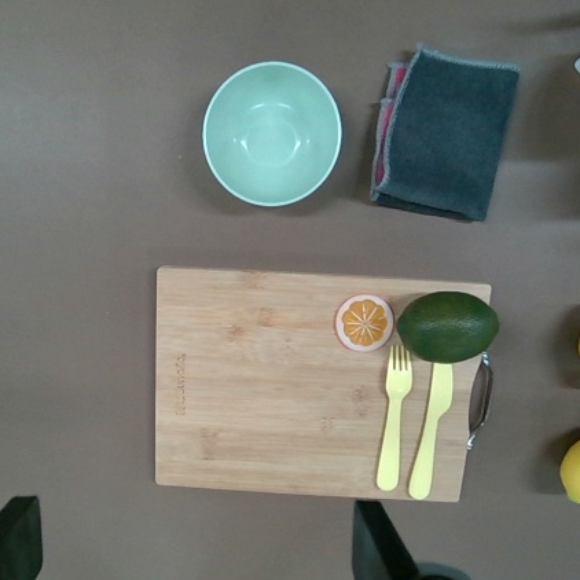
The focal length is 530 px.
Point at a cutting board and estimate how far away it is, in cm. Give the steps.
Position in the image: (268, 407)
Endpoints: (311, 494), (324, 275)
Size in the image = √((324 - 311)² + (494 - 275)²) = 219 px
Actual size ≈ 23.7 cm
Distance from the camera = focal length × actual size / size in the image = 530 × 23.7 / 219 = 57.4 cm
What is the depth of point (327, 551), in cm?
59.6
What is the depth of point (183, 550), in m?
0.606
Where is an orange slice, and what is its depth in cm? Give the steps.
Position in the image: (363, 320)
Endpoints: (364, 294), (364, 351)
Size in the image = 351 - 294 = 57 px
Actual size ≈ 5.6 cm
Distance from the camera = focal length × actual size / size in the image = 530 × 5.6 / 57 = 52.1 cm
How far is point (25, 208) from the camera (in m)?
0.536
